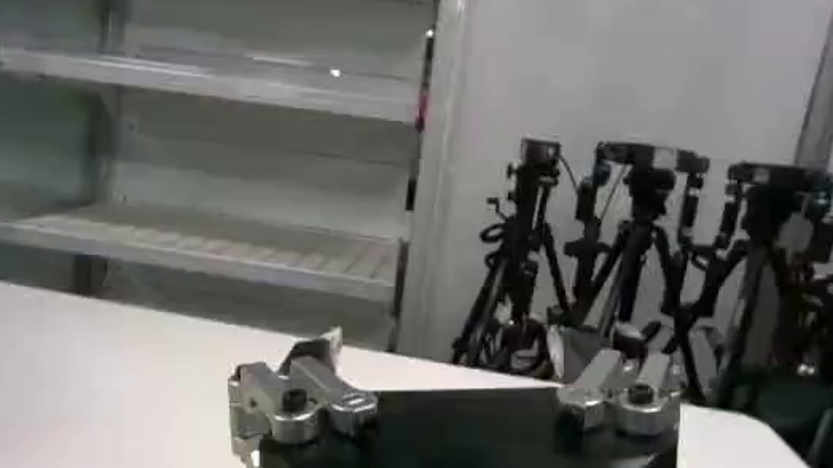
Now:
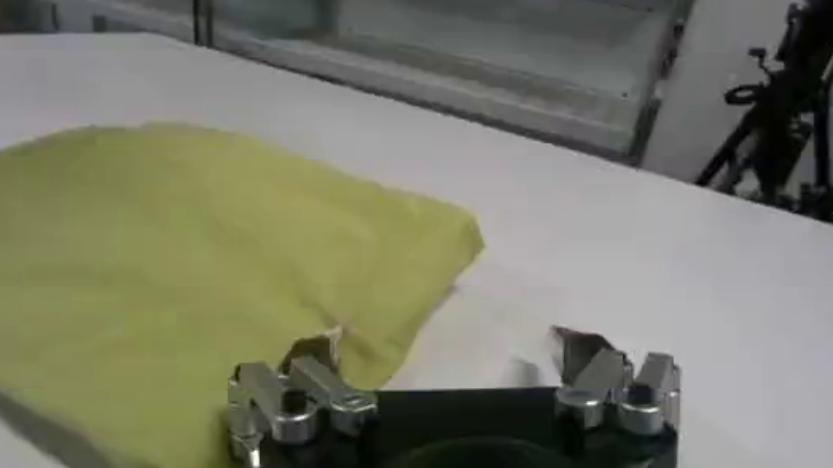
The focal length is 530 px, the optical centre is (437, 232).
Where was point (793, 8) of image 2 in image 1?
[510, 167]
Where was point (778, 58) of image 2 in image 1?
[511, 202]
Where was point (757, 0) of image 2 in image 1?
[495, 154]
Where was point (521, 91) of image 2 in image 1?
[298, 249]
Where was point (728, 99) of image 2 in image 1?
[483, 237]
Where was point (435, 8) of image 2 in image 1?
[213, 172]
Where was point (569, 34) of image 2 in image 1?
[342, 190]
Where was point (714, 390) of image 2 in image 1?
out of view
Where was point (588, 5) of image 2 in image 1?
[355, 165]
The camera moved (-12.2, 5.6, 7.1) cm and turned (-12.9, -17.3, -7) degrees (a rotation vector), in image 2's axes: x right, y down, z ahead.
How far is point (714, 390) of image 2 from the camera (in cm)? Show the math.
Same point in image 1: out of view, so can't triangulate
Depth: about 24.4 cm
